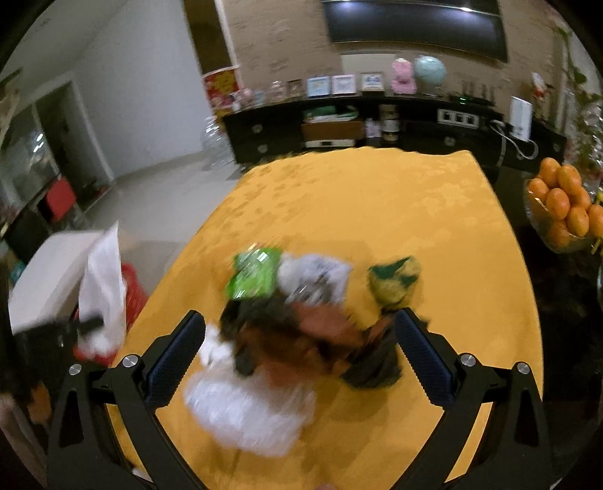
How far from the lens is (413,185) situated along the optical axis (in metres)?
0.379

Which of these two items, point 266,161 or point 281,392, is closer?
point 281,392

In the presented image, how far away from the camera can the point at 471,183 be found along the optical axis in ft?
1.149

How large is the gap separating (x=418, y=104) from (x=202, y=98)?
1.712 meters

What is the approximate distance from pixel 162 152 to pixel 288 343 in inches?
109.09

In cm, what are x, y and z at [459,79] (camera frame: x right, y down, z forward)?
(105.4, -111.1, 94.2)

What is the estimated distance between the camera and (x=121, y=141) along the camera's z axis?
212.4cm

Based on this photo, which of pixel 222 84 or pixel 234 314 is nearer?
pixel 234 314

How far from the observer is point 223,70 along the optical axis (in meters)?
1.352

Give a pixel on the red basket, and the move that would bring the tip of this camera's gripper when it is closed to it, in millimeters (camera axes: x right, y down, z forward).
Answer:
(134, 291), offset (-266, 33, 169)

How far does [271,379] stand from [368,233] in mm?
231

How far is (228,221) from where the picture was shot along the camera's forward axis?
1.295 feet

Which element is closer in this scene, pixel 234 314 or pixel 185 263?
pixel 234 314

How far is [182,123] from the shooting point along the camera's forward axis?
1818mm

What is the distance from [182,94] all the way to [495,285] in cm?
239.9

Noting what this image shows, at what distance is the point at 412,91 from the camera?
913 mm

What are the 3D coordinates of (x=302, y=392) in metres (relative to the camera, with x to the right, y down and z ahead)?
(0.002, 0.103, 0.142)

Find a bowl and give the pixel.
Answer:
(561,203)

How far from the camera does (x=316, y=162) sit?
0.506 metres
